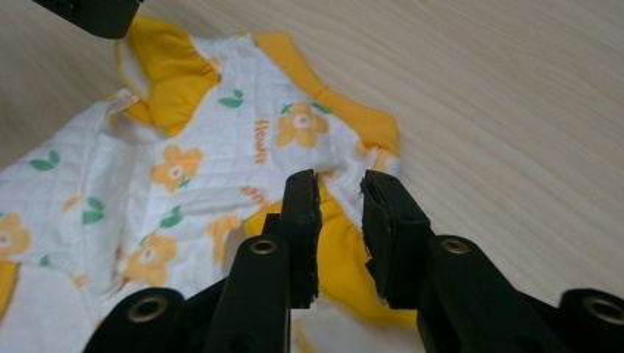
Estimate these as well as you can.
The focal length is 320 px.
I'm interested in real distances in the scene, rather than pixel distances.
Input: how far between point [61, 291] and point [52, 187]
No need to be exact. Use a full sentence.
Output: A straight line from point [61, 291] to point [52, 187] would be 5 centimetres long.
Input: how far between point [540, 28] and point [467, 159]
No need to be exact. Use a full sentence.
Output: A straight line from point [540, 28] to point [467, 159] would be 13 centimetres long.
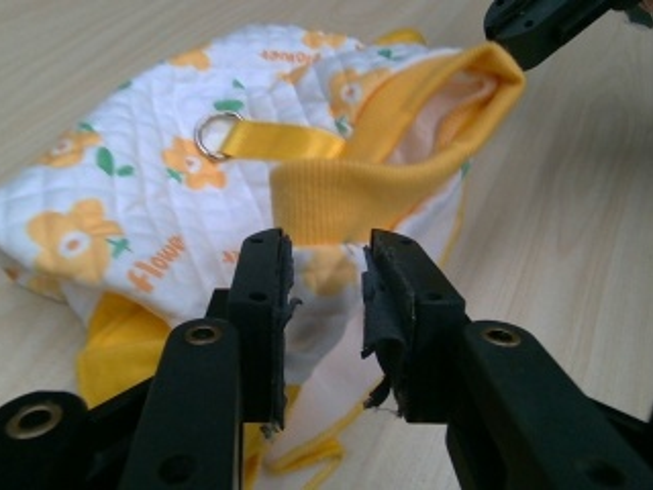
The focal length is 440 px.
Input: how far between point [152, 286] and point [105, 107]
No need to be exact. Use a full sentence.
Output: A straight line from point [152, 286] to point [105, 107] would be 9 centimetres long.
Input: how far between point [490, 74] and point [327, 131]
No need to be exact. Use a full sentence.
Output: A straight line from point [490, 74] to point [327, 131] would be 6 centimetres long.
